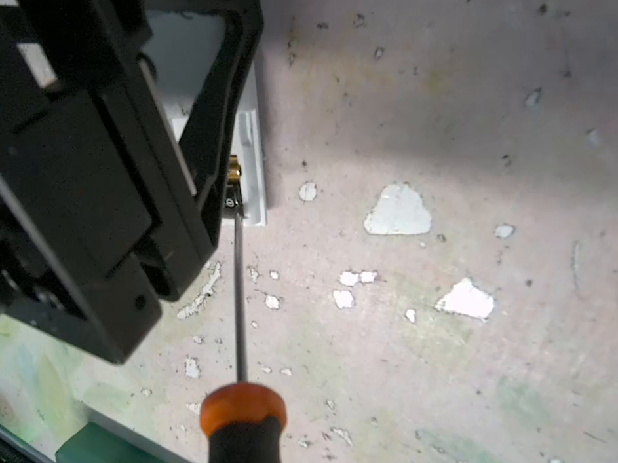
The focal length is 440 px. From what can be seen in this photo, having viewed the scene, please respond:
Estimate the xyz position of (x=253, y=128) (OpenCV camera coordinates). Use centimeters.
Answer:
(-2.0, -3.3, 15.6)

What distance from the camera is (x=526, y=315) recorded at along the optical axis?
152mm

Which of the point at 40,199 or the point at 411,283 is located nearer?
the point at 40,199

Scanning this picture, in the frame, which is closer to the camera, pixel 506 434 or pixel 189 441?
pixel 506 434

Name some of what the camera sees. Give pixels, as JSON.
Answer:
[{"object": "orange-and-black screwdriver", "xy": [240, 454]}]

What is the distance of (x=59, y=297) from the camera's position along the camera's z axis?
78 millimetres

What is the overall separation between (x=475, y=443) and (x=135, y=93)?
163mm

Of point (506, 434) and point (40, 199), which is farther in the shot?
point (506, 434)

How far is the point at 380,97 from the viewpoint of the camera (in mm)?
145

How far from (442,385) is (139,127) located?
13.9 cm

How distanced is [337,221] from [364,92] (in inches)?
1.64

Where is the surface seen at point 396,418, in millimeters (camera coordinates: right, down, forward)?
(33, 70, 181)

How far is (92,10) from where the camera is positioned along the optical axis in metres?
0.072

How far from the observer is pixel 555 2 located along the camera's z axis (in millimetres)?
125

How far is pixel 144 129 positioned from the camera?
8.2cm

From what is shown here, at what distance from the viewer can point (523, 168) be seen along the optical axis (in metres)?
0.139

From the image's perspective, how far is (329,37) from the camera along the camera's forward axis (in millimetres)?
144

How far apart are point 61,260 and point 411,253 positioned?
11.7 centimetres
